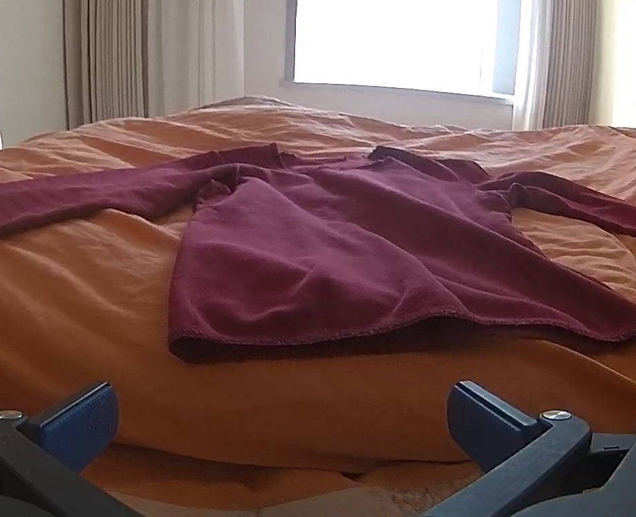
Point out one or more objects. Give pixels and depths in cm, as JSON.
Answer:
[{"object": "orange-quilted bed", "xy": [17, 317], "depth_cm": 31.2}]

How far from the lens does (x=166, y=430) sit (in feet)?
0.969

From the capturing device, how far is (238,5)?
2.610m

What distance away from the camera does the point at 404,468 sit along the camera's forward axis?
309 millimetres

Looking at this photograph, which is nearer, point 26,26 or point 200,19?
point 26,26

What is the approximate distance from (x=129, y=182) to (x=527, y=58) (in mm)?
2842

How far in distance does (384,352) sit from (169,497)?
6.44 inches

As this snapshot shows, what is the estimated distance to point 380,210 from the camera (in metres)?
0.560

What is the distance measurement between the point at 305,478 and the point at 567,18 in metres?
3.114

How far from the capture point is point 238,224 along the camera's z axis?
477 mm

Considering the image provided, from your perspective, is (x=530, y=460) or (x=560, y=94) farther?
(x=560, y=94)

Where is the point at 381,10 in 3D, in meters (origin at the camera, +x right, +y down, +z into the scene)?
(0.455, -1.695, 3.194)

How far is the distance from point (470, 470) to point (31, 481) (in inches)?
11.68

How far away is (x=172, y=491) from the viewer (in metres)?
0.289

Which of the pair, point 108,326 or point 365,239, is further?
point 365,239

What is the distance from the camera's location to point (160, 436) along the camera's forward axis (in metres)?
0.296

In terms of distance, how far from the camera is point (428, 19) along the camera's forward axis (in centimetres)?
321.3

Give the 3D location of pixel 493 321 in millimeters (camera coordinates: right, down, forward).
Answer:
(116, 41, 320)
